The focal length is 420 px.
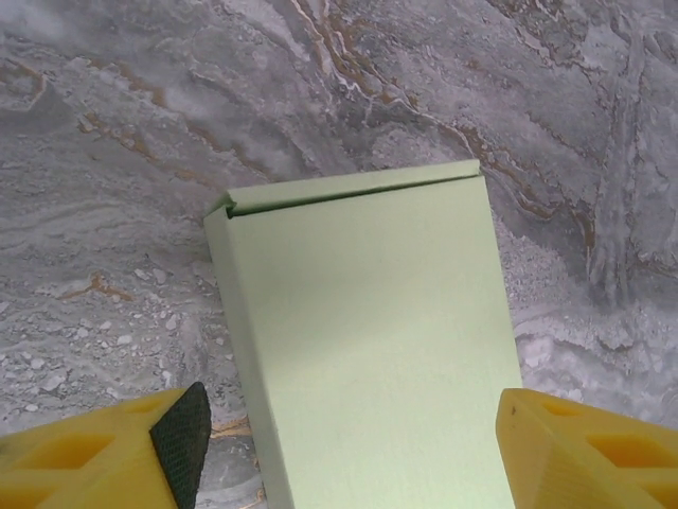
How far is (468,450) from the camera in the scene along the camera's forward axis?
15.3 centimetres

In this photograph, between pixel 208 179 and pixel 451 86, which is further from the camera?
pixel 451 86

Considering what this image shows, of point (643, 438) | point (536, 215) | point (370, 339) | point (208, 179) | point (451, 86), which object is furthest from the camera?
point (536, 215)

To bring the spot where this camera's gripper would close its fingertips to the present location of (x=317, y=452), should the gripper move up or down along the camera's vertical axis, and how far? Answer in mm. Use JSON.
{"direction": "down", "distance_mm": 24}

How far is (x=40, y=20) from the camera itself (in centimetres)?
13.2

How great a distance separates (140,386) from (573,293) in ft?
0.773

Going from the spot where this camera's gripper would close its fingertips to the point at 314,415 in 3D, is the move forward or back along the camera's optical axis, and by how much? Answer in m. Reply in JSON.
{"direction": "forward", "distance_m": 0.032}

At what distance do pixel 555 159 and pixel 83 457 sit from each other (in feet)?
0.861

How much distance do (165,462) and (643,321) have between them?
0.317 metres

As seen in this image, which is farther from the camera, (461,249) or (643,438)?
(461,249)

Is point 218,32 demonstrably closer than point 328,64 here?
Yes

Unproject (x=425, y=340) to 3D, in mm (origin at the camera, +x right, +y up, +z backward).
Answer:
(28, -30, -145)

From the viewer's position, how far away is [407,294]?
0.465 feet

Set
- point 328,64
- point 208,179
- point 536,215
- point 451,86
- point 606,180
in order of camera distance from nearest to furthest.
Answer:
point 208,179 < point 328,64 < point 451,86 < point 536,215 < point 606,180

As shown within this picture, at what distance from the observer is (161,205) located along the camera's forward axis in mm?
146

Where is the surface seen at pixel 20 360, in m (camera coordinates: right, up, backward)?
(-0.099, -0.032, -0.126)

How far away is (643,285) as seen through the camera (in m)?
0.285

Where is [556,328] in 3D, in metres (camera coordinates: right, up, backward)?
(0.124, -0.043, -0.241)

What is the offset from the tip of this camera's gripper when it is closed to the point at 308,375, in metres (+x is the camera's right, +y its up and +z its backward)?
(-0.012, -0.001, -0.031)

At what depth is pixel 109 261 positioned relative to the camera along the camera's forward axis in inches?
5.44

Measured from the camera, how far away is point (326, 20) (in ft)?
0.589

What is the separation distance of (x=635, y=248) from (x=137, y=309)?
0.306 meters

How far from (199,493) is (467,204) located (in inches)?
5.68

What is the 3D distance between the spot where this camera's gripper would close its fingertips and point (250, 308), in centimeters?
4.2

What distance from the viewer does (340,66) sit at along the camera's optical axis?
0.597 feet

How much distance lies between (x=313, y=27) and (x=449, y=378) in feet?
0.502

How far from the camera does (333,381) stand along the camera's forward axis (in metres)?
0.128
